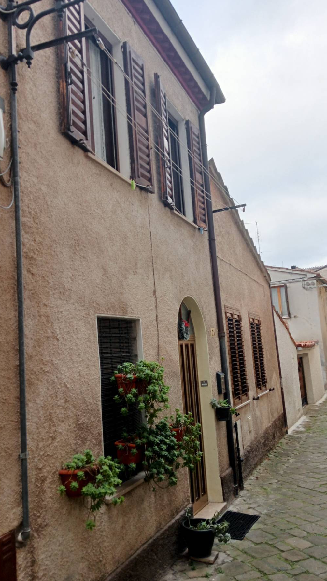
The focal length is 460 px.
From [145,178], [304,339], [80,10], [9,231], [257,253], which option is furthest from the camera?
[304,339]

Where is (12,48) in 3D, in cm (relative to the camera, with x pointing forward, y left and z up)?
(326, 108, 173)

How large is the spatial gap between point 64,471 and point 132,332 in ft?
5.95

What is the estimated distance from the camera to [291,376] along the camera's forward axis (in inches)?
575

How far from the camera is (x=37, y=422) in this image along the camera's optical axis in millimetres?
3139

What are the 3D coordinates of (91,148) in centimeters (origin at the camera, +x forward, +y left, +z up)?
(431, 68, 134)

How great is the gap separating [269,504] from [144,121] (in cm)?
568

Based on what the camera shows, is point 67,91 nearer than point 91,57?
Yes

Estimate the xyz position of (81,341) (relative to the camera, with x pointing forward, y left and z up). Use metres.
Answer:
(3.78, 0.67, -0.42)

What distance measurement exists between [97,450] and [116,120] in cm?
358

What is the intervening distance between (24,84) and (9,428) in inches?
97.6

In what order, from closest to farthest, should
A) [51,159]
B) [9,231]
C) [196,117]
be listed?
[9,231] < [51,159] < [196,117]

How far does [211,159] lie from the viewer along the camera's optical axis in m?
8.51

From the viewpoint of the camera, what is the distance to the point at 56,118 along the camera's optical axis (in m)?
3.83

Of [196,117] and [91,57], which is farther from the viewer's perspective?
[196,117]

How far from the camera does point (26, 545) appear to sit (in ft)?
9.55

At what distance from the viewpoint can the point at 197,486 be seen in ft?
21.1

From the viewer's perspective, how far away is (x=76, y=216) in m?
3.90

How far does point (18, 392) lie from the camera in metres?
3.00

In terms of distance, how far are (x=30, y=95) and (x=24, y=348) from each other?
1931 millimetres

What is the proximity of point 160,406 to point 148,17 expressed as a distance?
15.9ft

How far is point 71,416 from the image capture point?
11.6ft

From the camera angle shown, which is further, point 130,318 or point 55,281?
point 130,318
